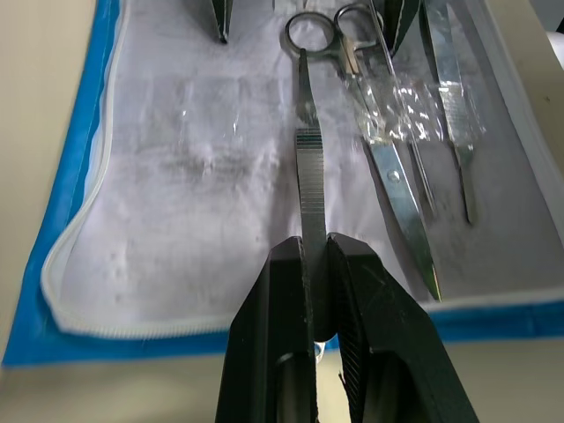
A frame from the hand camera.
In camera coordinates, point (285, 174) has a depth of 5.1 in.
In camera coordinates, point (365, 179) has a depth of 5.2 in.
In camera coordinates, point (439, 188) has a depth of 5.3 in.
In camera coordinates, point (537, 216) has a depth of 5.2 in.
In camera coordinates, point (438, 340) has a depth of 2.4 in.
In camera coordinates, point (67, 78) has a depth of 5.6 in.
